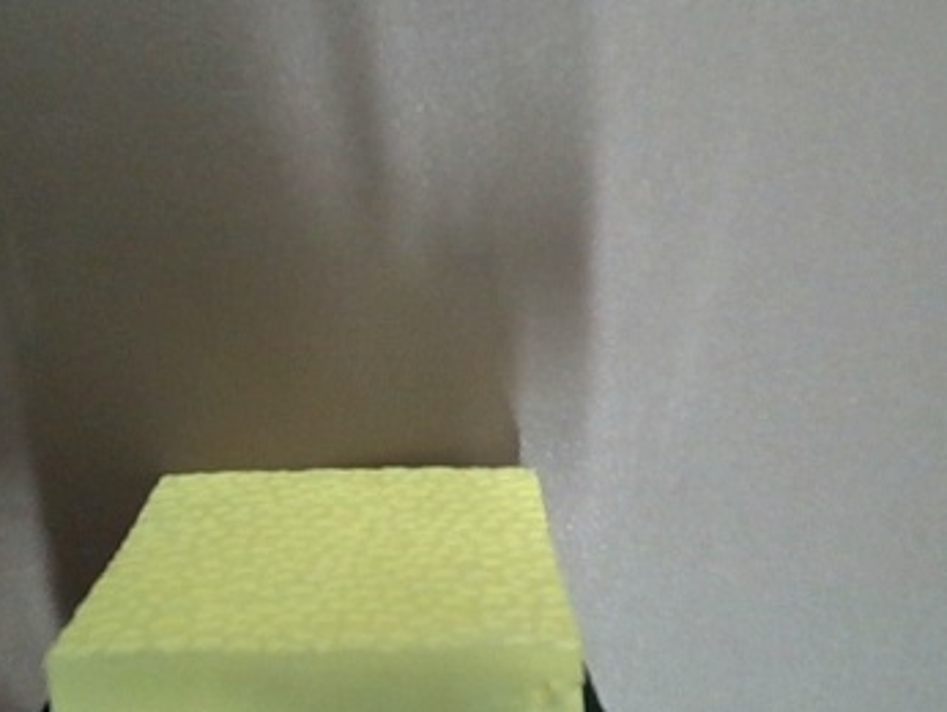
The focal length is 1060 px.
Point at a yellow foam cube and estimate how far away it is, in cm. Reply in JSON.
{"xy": [318, 672], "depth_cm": 11.5}
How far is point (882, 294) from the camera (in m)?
0.171
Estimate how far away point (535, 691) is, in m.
0.115
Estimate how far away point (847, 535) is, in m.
0.186
